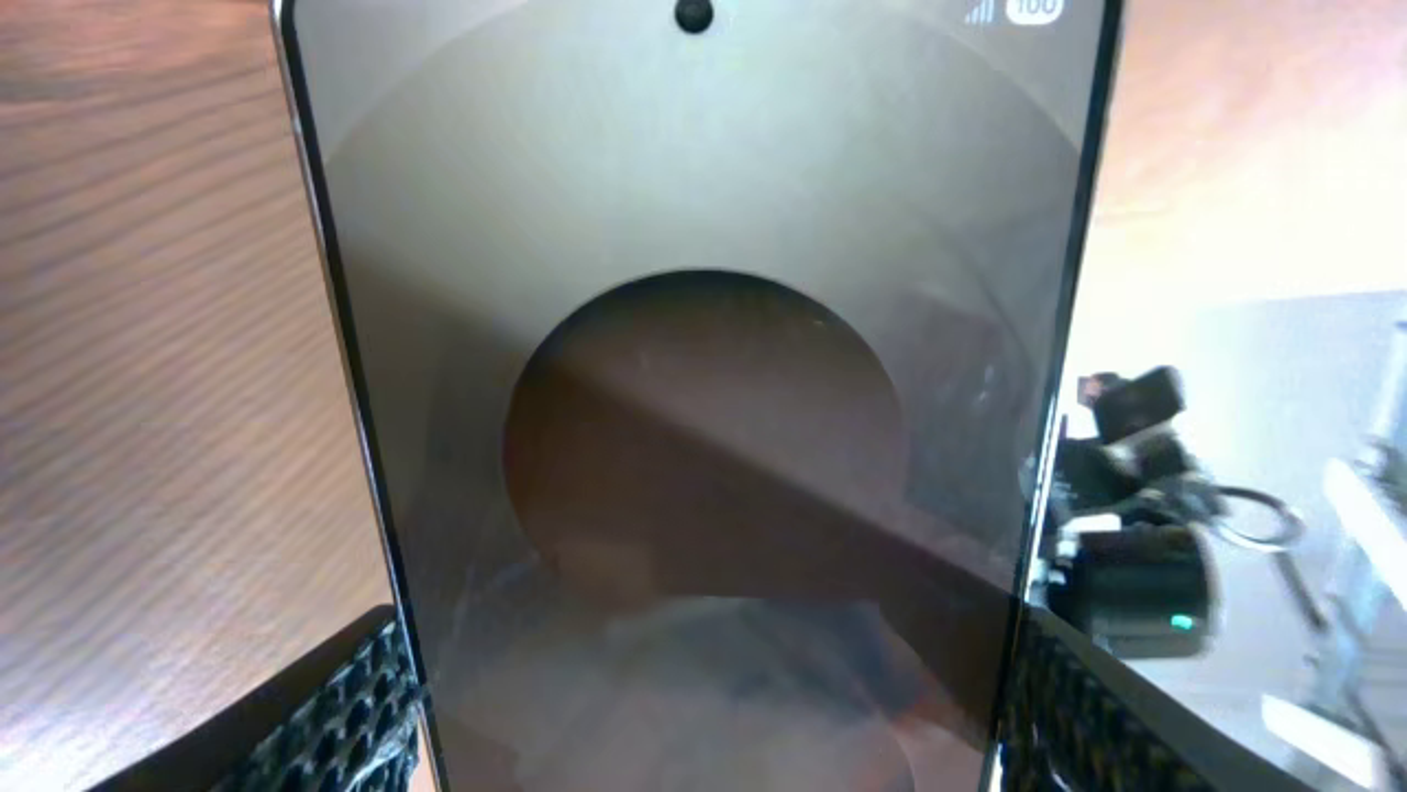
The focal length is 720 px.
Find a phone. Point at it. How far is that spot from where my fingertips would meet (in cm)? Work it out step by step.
Where the fingertips would meet: pixel (701, 650), depth ≈ 9.5 cm
Phone: pixel (706, 216), depth ≈ 7.0 cm
Ahead = object depth - fingertip depth = 7.0 - 9.5 = -2.5 cm
Right of the fingertips ≈ 0.1 cm
Down from the fingertips ≈ -5.1 cm
Straight-line distance = sqrt(ahead^2 + right^2 + down^2) = sqrt((-2.5)^2 + 0.1^2 + (-5.1)^2) = 5.7 cm
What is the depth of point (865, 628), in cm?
8.7
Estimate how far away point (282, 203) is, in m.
0.194
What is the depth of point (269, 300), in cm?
18.9
